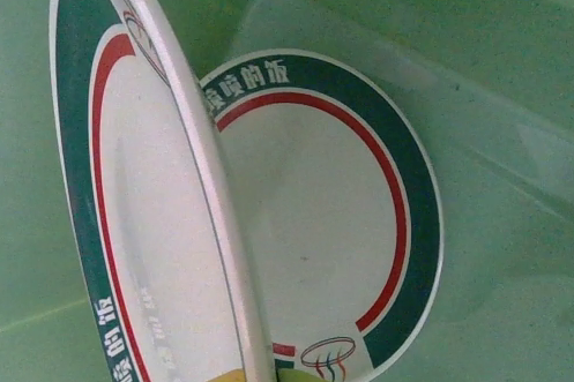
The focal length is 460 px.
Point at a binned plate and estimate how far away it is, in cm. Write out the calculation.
Position in the image: (330, 171)
Endpoints: (296, 51), (382, 370)
Apparent size = √((382 - 296)² + (370 - 51)²) = 330 px
Real size ≈ 15.6 cm
Distance from the camera = focal length × real size / apparent size = 460 × 15.6 / 330 = 21.7 cm
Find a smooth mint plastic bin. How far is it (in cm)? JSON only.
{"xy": [498, 46], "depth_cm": 18.9}
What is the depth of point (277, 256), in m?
0.247
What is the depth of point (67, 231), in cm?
26.8
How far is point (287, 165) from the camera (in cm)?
24.4
